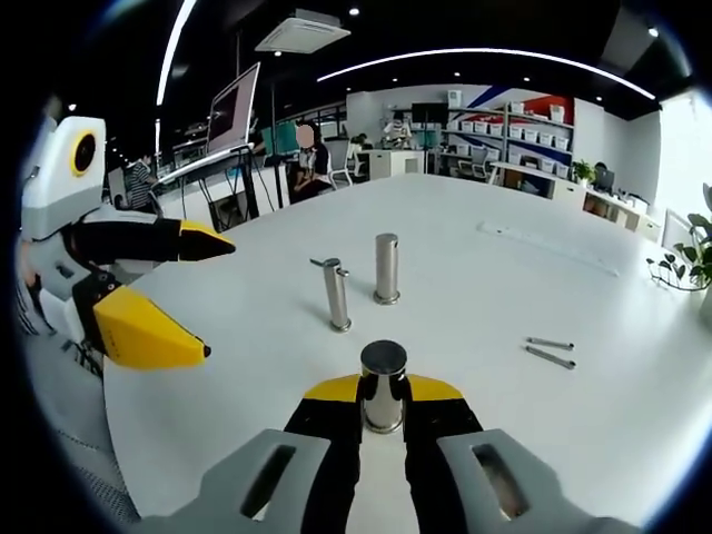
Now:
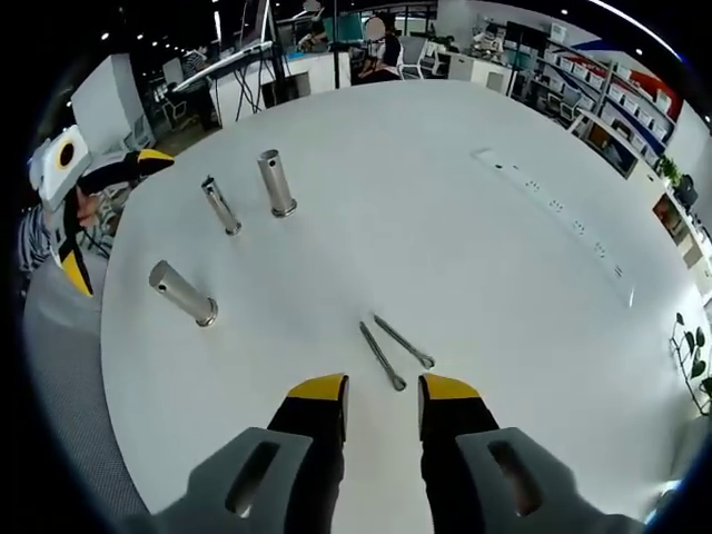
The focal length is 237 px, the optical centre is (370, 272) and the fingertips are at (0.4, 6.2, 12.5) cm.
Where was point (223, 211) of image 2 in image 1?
[339, 303]
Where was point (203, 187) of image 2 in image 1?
[326, 268]
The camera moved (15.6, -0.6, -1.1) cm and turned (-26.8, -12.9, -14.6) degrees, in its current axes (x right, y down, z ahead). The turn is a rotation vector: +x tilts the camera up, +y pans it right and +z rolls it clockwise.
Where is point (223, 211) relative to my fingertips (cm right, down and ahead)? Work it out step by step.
Same point in image 1: (339, 303)
Lens distortion: too large to triangulate
Estimated depth ≈ 17.9 cm
Right of the camera ≈ -13.4 cm
Down from the camera ≈ -5.5 cm
From the fingertips = (right, down, depth) − fingertips = (-13.4, -5.5, 17.9) − (0.4, 6.2, 12.5) = (-13.8, -11.7, 5.4) cm
Between the fingers? no
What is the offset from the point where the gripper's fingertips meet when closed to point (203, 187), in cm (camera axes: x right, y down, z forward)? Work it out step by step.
Same point in image 1: (326, 268)
Lens distortion: too large to triangulate
Estimated depth ≈ 15.2 cm
Right of the camera ≈ -14.0 cm
Down from the camera ≈ -7.1 cm
From the fingertips = (right, down, depth) − fingertips = (-14.0, -7.1, 15.2) − (0.4, 6.2, 12.5) = (-14.4, -13.3, 2.7) cm
Between the fingers? no
